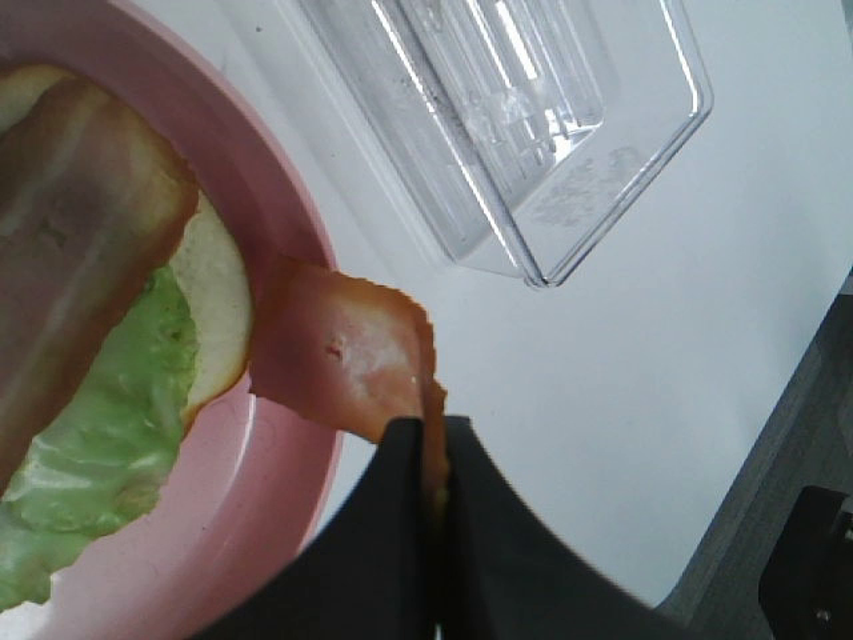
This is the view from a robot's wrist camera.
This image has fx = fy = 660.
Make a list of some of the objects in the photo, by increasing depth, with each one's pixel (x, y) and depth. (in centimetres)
green lettuce leaf: [104, 463], 16.2 cm
bread slice: [208, 267], 17.6 cm
pink bowl: [247, 487], 20.9 cm
clear plastic container: [520, 131], 28.8 cm

